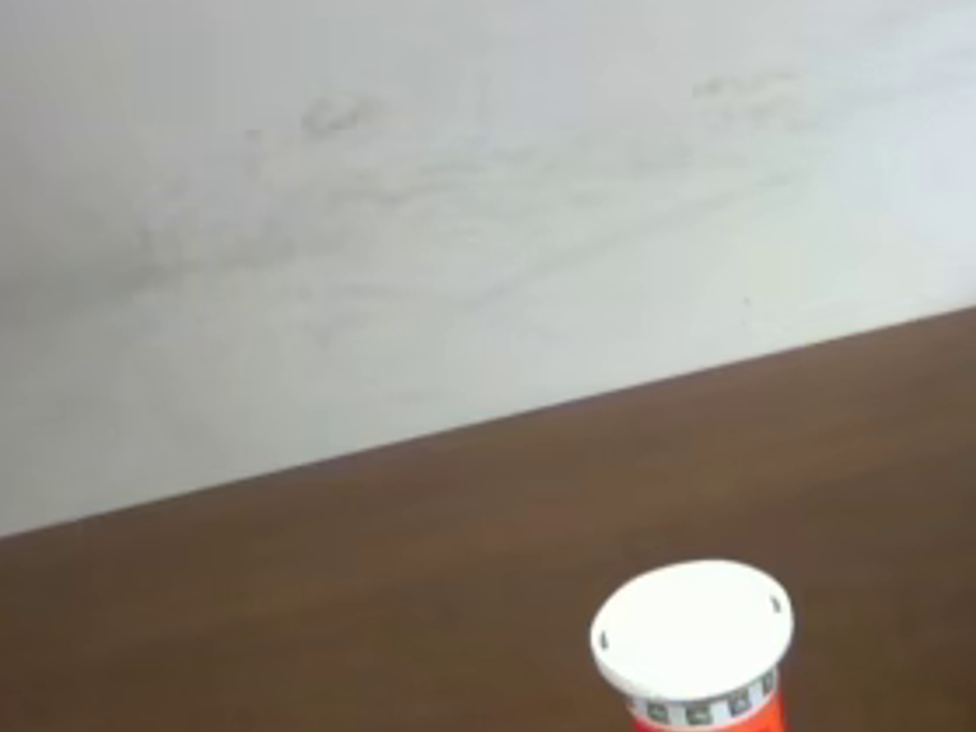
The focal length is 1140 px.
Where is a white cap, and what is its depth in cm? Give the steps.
Position in the image: (694, 625)
Opposite edges: (592, 632), (792, 632)
Apparent size = 792 - 592 = 200 px
Physical size: about 3.2 cm
Distance = focal length * physical size / apparent size = 1140 * 3.2 / 200 = 18.2 cm
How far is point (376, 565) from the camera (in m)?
0.513
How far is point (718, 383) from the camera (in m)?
0.608
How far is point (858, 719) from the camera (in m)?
0.363
